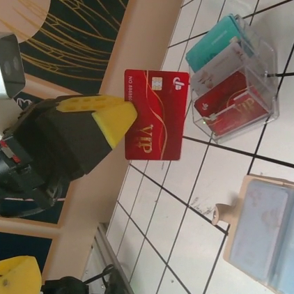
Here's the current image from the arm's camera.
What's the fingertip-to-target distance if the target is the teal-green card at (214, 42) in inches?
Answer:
about 12.9 in
